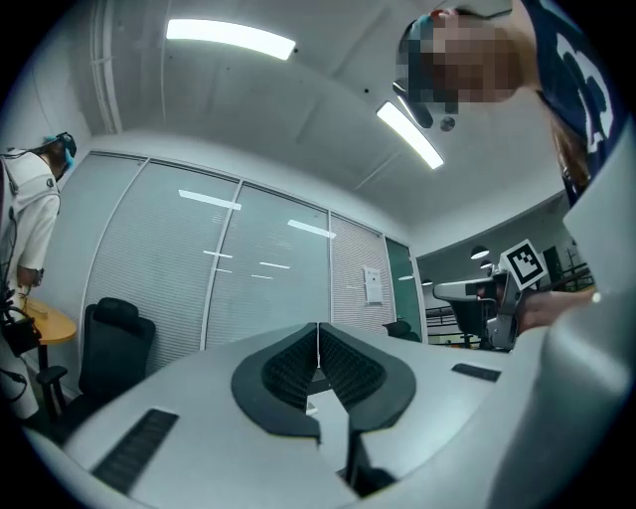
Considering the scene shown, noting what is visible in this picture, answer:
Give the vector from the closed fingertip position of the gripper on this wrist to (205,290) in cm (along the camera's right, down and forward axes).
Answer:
(-85.1, 22.6, 83.7)

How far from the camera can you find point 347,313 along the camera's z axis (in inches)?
59.59

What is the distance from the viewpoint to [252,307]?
3.592ft

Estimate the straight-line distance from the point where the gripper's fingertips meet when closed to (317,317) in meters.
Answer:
1.351

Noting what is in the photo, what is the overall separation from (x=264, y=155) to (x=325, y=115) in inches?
45.18

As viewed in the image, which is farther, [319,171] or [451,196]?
[451,196]

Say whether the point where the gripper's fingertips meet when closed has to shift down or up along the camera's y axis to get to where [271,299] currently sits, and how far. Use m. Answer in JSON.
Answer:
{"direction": "down", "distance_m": 0.335}

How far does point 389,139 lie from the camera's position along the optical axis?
2.095 m

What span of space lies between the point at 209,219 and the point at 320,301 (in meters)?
1.266

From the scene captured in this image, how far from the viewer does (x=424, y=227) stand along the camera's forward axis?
109.14 inches

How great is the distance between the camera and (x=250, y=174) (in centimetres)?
146.8

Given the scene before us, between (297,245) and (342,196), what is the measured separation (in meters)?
1.195

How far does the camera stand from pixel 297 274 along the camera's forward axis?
1.387 meters

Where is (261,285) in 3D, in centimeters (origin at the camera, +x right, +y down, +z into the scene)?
(-47.1, 27.1, 119.1)

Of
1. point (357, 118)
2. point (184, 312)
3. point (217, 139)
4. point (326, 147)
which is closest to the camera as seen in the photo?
point (184, 312)

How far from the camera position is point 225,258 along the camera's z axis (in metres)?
1.101

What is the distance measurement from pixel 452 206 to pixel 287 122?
333.0 centimetres

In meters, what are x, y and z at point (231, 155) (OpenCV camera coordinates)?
(-1.001, -1.124, 1.399)

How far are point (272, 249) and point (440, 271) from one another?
4.010 m

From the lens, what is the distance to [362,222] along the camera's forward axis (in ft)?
7.069

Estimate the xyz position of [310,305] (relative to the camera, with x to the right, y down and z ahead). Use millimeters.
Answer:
(-73, 488, 1351)

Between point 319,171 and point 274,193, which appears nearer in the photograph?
point 274,193

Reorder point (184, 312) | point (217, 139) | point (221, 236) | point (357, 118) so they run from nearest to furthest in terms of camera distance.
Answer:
point (184, 312)
point (221, 236)
point (217, 139)
point (357, 118)

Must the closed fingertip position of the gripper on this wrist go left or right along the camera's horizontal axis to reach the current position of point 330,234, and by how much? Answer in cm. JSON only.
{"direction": "right", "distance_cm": 13.5}

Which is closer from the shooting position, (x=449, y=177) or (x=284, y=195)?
(x=284, y=195)

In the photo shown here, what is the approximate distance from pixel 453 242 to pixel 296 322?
9.780 feet

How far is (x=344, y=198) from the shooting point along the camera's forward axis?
2.197 metres
